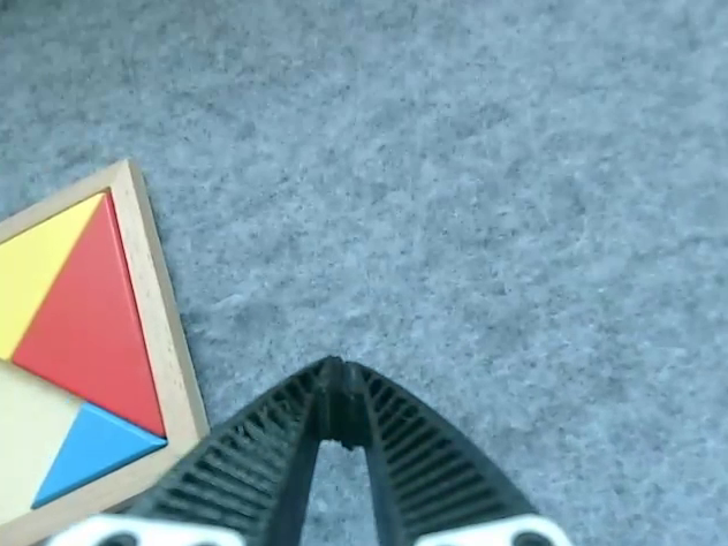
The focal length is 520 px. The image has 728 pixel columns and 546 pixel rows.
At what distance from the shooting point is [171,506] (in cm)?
8.0

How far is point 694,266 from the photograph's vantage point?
147mm

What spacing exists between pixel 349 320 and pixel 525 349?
0.180ft

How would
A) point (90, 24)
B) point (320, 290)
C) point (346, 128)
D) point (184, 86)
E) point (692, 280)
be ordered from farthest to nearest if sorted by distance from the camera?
point (90, 24)
point (184, 86)
point (346, 128)
point (320, 290)
point (692, 280)

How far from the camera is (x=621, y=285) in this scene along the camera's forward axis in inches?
5.91

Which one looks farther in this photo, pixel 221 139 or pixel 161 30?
pixel 161 30

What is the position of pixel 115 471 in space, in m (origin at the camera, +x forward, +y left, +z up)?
(0.160, 0.075, -0.060)

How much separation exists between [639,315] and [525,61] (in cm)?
9.8

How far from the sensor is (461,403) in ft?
0.492

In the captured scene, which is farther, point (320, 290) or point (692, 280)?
point (320, 290)

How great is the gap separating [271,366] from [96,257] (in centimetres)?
7.8

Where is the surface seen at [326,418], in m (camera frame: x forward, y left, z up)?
(0.116, 0.008, -0.032)

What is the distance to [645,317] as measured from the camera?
14.5 centimetres

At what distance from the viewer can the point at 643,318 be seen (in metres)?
0.145

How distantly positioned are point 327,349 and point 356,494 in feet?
0.142

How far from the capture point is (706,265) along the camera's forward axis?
5.74 inches

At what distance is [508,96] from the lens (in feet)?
0.596

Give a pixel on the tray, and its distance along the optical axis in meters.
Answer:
(169, 344), 0.169 meters
